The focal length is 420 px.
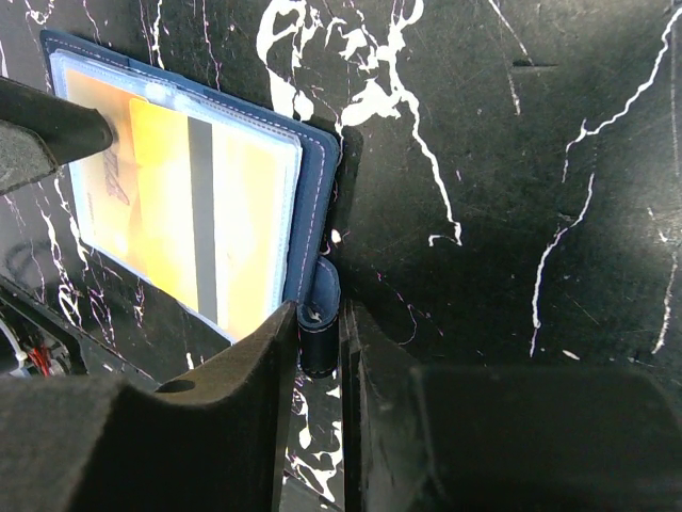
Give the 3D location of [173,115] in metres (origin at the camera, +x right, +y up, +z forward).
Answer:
(-0.061, 0.052, 0.150)

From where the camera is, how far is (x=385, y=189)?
12.7 centimetres

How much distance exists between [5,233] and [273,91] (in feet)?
0.972

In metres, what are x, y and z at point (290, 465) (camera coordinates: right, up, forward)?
(-0.027, -0.107, 0.218)

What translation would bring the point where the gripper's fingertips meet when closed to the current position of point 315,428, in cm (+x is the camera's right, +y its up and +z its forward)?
(-0.4, -6.1, 4.3)

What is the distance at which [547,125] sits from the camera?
0.098 metres

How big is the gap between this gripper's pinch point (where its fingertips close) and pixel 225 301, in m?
0.047

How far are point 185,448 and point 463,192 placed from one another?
0.310ft

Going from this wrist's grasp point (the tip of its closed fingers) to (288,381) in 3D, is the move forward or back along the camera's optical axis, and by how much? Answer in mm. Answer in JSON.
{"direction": "back", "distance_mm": 37}

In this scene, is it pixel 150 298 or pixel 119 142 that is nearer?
pixel 119 142

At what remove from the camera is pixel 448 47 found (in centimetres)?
10.3

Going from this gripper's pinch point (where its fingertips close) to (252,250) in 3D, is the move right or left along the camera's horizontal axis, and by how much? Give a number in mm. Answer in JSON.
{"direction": "left", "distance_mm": 24}

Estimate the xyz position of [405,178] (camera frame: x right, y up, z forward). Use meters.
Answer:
(0.019, 0.024, 0.122)

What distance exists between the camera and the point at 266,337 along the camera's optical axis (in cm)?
10.3

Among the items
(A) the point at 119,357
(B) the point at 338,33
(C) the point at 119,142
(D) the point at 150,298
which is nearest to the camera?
(B) the point at 338,33

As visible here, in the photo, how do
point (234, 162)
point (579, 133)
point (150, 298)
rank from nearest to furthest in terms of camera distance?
point (579, 133) < point (234, 162) < point (150, 298)

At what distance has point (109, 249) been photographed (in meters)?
0.216

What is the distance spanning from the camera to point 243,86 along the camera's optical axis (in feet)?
0.465

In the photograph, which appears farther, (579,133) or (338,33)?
(338,33)

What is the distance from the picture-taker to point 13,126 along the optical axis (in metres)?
0.119

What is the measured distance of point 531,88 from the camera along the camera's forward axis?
9.7 cm

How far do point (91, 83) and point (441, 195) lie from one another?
15.3 cm

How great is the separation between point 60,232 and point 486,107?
26.7 cm

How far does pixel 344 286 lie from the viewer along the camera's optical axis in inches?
5.93

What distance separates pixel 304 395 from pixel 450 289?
0.307 ft

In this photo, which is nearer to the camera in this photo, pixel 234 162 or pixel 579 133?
pixel 579 133

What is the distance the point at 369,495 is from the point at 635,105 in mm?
94
